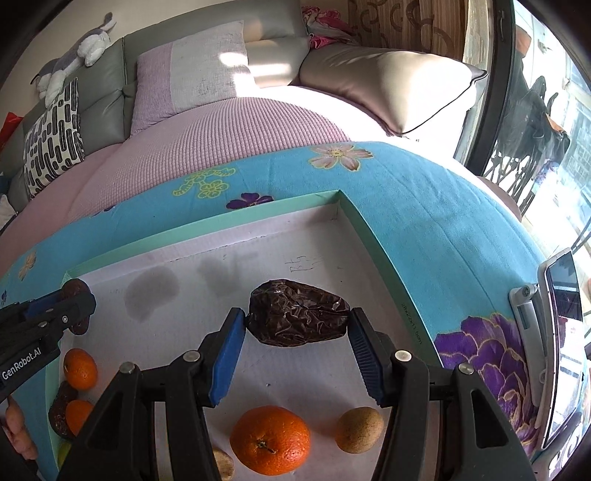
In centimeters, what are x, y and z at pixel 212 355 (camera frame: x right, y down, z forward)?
(-3.1, 3.7, 7.5)

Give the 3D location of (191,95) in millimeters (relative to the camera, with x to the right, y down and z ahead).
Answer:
(-285, -439, 465)

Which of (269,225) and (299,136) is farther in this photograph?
(299,136)

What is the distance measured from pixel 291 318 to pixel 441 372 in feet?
0.24

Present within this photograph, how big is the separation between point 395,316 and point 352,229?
0.07m

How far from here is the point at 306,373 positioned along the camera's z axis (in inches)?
4.74

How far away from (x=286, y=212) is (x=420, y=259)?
114 mm

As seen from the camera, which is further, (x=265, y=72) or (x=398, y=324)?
(x=265, y=72)

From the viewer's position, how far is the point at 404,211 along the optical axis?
0.642 feet

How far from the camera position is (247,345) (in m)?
0.13

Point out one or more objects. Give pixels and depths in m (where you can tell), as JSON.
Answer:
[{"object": "small tan fruit", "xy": [358, 428], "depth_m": 0.080}, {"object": "stand", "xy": [530, 345]}]

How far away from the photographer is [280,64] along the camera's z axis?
58.7 centimetres

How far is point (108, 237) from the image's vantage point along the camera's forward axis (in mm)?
210

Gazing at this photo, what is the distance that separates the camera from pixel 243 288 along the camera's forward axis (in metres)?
0.16

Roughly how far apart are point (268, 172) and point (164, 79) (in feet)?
1.87

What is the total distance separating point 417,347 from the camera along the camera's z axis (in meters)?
0.11

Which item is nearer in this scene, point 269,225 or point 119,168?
point 269,225

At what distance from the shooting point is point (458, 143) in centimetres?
38.2
